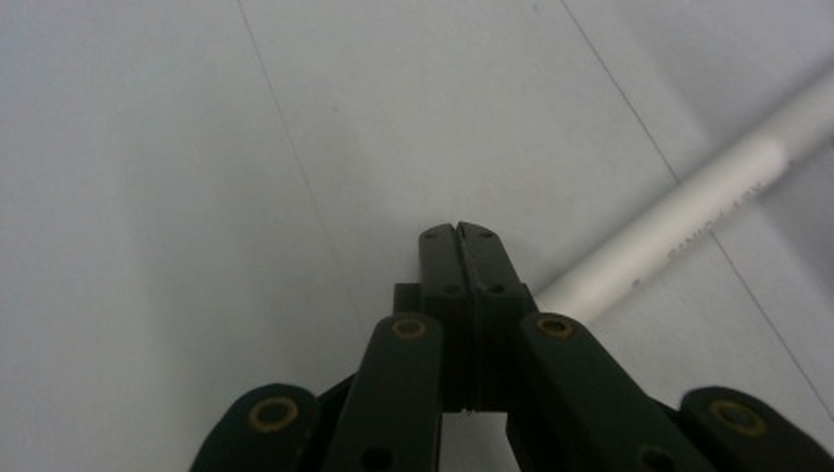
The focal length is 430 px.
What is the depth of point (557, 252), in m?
0.11
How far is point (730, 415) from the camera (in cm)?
5.4
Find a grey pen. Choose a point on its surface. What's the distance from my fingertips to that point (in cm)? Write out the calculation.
Where the fingertips would meet: at (450, 260), depth ≈ 11.2 cm
Grey pen: at (687, 227), depth ≈ 10.9 cm
Ahead = object depth - fingertip depth = 10.9 - 11.2 = -0.3 cm
Right of the fingertips ≈ 6.1 cm
Down from the fingertips ≈ -0.9 cm
Distance = √(ahead² + right² + down²) = √((-0.3)² + 6.1² + (-0.9)²) = 6.2 cm
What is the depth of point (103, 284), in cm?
12.2
